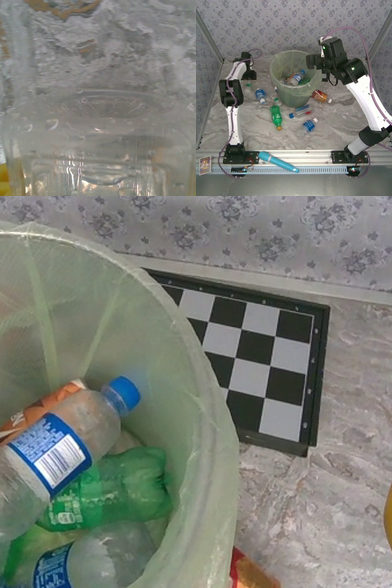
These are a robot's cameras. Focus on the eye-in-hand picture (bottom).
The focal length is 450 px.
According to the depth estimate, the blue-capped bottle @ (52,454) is 33.3 cm from the camera.
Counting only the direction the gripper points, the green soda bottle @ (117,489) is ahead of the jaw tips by 21.4 cm.
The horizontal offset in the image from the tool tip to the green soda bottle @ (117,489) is 3.4 cm to the left.
